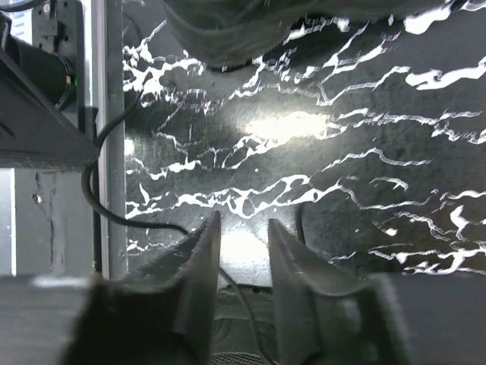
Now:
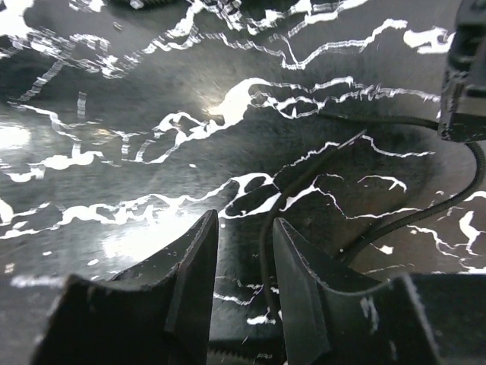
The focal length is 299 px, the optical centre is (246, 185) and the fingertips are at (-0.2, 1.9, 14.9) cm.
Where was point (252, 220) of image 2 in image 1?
[294, 207]
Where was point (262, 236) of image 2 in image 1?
[300, 218]
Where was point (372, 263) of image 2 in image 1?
[379, 241]
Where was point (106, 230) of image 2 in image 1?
[202, 210]
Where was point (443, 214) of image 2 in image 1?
[436, 208]
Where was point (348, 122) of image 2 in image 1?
[363, 141]
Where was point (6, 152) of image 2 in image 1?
[147, 161]
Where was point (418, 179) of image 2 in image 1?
[416, 182]
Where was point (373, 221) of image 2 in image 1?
[380, 211]
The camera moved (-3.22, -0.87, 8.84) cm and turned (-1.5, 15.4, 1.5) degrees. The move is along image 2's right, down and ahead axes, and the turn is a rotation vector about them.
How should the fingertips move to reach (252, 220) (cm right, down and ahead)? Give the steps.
Match in image 1: (294, 207)
Lens distortion: small
With the camera's turn undone = (294, 207) rotated by (1.5, -15.4, -1.5) degrees = (214, 199)
Shift in x = 214 - 252 = -38 px
Pixels from centre = 214 - 246 = -32 px
Depth = (focal length * move right - pixels from centre * move ahead) / shift = (299 * (-3.22) - (-32) * 8.84) / (-38) = (-962.78 - (-282.88)) / (-38) = -679.9 / (-38) = 17.9 cm
Right of the camera = (x - centre x) * depth / focal length = (252 - 246) * 17.9 / 299 = 0.4 cm
Down from the camera = (y - centre y) * depth / focal length = (220 - 185) * 17.9 / 299 = 2.1 cm
From the fingertips = (right, down, depth) - fingertips = (0.4, 2.1, 17.9) - (-0.2, 1.9, 14.9) = (0.6, 0.2, 3.0) cm
Is that point where the fingertips would close? no
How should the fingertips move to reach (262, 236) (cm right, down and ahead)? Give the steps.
Match in image 1: (300, 218)
Lens distortion: small
With the camera's turn undone = (300, 218) rotated by (1.5, -15.4, -1.5) degrees = (220, 209)
Shift in x = 220 - 262 = -42 px
Pixels from centre = 220 - 246 = -26 px
Depth = (focal length * move right - pixels from centre * move ahead) / shift = (299 * (-3.22) - (-26) * 8.84) / (-42) = (-962.78 - (-229.84)) / (-42) = -732.94 / (-42) = 17.5 cm
Right of the camera = (x - centre x) * depth / focal length = (262 - 246) * 17.5 / 299 = 0.9 cm
Down from the camera = (y - centre y) * depth / focal length = (236 - 185) * 17.5 / 299 = 3.0 cm
From the fingertips = (right, down, depth) - fingertips = (0.9, 3.0, 17.5) - (-0.2, 1.9, 14.9) = (1.1, 1.1, 2.6) cm
Is that point where the fingertips would close? no
